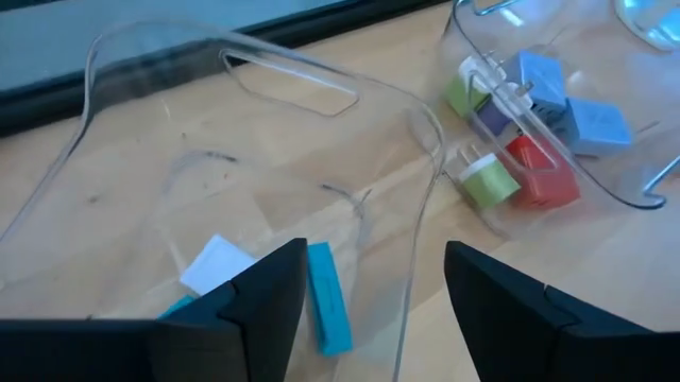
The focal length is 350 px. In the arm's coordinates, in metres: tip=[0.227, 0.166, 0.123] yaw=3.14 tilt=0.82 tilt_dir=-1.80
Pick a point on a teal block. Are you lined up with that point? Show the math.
Teal block: pixel (327, 297)
Where the gripper would land, going straight down: (319, 302)
Error right in the picture ≈ 0.005 m
Error up in the picture ≈ 0.003 m
Picture right, in the arm's axes = (cos(yaw), sin(yaw)) = (cos(3.14), sin(3.14)) = (-1.000, 0.002)
Picture up, in the arm's axes = (-sin(yaw), cos(yaw)) = (-0.002, -1.000)
Move = error right × picture right + error up × picture up = 0.005 × (-1.000, 0.002) + 0.003 × (-0.002, -1.000) = (-0.005, -0.003) m
New position = tip + move = (0.227, 0.166) + (-0.005, -0.003) = (0.222, 0.163) m
Length of the move = √((-0.005)² + (-0.003)²) = 0.006 m
Lined up (within 0.02 m)? 0.006 < 0.02, so yes
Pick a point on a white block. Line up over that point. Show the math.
White block: pixel (215, 263)
Where the gripper would land, going straight down: (319, 302)
Error right in the picture ≈ -0.066 m
Error up in the picture ≈ 0.026 m
Picture right, in the arm's axes = (cos(yaw), sin(yaw)) = (cos(3.14), sin(3.14)) = (-1.000, 0.002)
Picture up, in the arm's axes = (-sin(yaw), cos(yaw)) = (-0.002, -1.000)
Move = error right × picture right + error up × picture up = -0.066 × (-1.000, 0.002) + 0.026 × (-0.002, -1.000) = (0.066, -0.026) m
New position = tip + move = (0.227, 0.166) + (0.066, -0.026) = (0.293, 0.140) m
Length of the move = √(0.066² + (-0.026)²) = 0.071 m
Lined up to begin with (within 0.02 m)? 0.071 ≥ 0.02, so no
